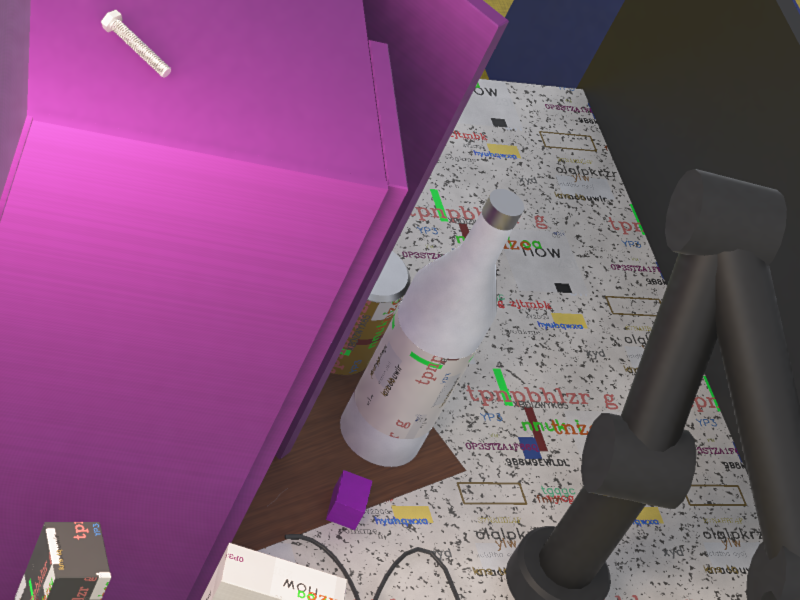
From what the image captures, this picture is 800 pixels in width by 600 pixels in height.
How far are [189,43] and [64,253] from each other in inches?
6.17

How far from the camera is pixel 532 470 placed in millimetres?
1935

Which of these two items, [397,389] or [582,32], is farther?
[582,32]

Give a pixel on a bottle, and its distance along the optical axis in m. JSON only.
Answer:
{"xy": [430, 342], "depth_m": 1.762}

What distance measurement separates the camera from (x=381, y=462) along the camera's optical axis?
1.870 metres

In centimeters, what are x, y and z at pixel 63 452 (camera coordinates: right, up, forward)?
(-23.8, -10.8, 149.5)

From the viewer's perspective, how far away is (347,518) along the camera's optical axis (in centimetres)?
180.3

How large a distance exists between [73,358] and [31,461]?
11.5cm

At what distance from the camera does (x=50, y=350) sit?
1414 millimetres

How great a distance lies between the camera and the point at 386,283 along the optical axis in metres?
1.869

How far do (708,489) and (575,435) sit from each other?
138 millimetres

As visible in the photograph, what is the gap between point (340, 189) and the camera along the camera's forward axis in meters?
1.329

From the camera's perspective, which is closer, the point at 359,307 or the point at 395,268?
the point at 359,307

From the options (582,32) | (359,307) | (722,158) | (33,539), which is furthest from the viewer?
(582,32)

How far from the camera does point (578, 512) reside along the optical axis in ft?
5.769

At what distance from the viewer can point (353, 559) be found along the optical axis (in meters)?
1.791

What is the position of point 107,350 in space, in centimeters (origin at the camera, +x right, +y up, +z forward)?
(-19.6, -3.4, 141.9)

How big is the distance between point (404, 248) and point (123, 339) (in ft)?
2.278
